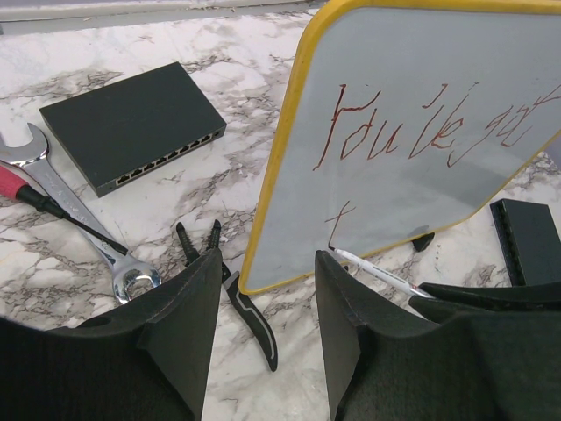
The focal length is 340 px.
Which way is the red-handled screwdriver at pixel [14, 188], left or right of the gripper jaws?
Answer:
left
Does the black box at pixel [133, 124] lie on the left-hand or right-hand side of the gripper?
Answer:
left
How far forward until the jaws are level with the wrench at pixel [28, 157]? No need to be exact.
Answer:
17 centimeters
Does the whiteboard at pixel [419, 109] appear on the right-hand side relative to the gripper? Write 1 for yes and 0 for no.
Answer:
1
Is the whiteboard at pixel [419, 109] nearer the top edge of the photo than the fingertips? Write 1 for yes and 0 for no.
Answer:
1
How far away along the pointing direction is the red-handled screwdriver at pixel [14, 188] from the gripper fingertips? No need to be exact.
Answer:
13 centimeters
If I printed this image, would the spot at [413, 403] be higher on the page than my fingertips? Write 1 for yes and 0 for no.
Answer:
0
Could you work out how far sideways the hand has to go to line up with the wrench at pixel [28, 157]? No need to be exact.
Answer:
24 centimeters to the left
